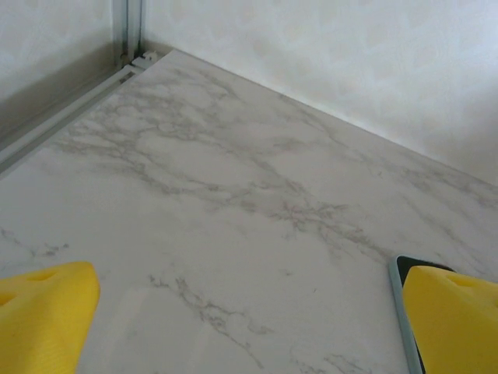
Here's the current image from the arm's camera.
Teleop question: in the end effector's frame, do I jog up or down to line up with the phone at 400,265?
Down
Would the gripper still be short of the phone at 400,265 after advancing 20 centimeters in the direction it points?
No
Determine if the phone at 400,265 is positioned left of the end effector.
No
